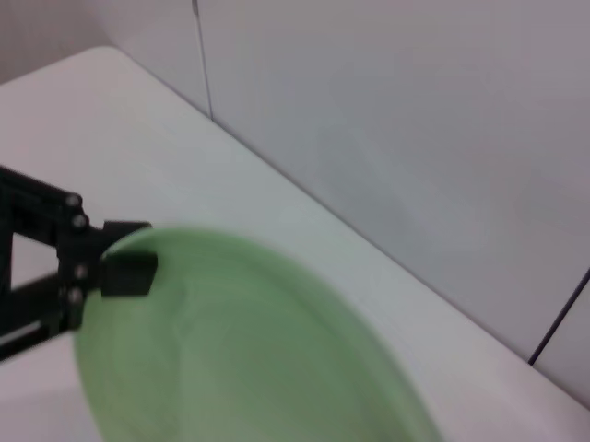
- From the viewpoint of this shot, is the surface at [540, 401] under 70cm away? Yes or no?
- Yes
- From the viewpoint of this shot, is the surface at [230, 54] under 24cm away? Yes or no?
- No
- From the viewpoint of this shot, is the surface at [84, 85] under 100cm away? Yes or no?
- Yes
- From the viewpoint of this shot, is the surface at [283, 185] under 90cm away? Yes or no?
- Yes
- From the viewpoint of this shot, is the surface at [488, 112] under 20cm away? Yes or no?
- No
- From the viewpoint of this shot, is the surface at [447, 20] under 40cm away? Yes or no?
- Yes
